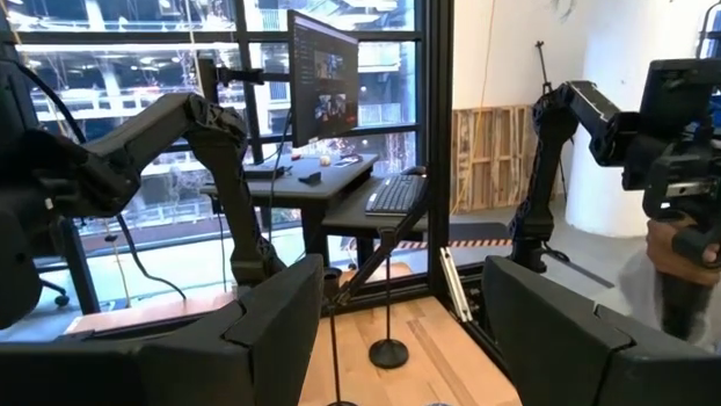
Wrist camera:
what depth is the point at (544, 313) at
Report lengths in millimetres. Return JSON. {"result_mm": 74}
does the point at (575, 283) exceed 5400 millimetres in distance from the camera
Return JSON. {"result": false}
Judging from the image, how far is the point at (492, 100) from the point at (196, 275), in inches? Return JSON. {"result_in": 116.6}
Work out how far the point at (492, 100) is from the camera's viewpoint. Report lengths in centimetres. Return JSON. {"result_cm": 350.2}
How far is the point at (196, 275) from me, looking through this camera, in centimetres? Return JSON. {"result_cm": 278.1}
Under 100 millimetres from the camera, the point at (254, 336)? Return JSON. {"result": true}
